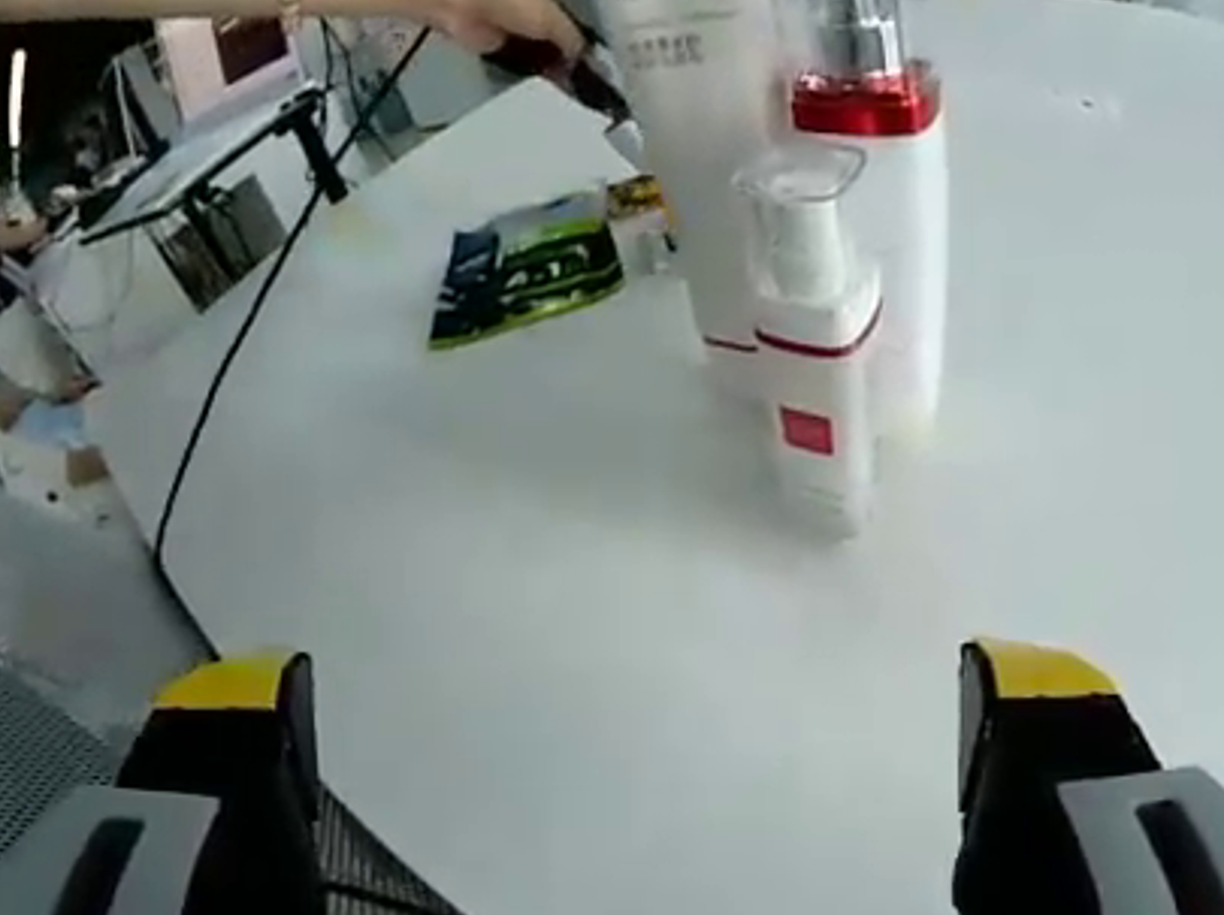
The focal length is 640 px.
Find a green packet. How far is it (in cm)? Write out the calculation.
Pixel: (539, 261)
Edges: (439, 293), (612, 238)
Span in pixels = sqrt((612 - 439)**2 + (293 - 238)**2) = 182 px
Actual span ~ 11.6 cm
Depth = focal length * actual span / span in pixels = 640 * 11.6 / 182 = 40.8 cm
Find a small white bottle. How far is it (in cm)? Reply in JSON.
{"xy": [814, 297], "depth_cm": 14.0}
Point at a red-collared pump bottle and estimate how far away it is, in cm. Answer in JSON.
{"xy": [862, 89], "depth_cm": 14.0}
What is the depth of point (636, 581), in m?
0.206
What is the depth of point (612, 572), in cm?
21.1
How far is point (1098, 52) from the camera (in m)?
0.472
